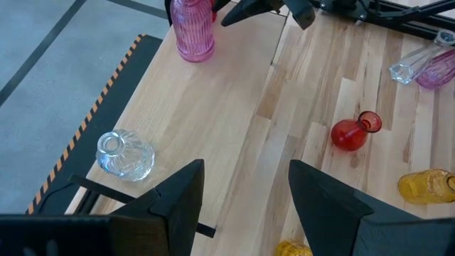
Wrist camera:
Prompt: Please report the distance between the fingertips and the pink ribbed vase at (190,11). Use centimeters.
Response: The pink ribbed vase at (190,11) lies roughly 28.7 centimeters from the fingertips.

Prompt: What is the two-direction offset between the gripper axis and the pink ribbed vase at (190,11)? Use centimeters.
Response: In gripper coordinates, pointing the fingers straight at the pink ribbed vase at (190,11) calls for a shift of 6.5 centimeters to the left and 10.2 centimeters up.

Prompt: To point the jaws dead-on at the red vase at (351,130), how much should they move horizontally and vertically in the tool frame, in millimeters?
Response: To line the gripper up with the red vase at (351,130) in its own frame, it should move 230 millimeters to the right and 99 millimeters down.

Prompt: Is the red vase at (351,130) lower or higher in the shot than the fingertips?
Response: The red vase at (351,130) is higher in the shot.

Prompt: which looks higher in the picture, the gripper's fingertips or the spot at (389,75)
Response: In the picture, the spot at (389,75) appears higher than the gripper's fingertips.

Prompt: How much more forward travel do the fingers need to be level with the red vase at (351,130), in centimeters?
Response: The fingertips would come level with the red vase at (351,130) after a forward move of 32.7 centimeters.

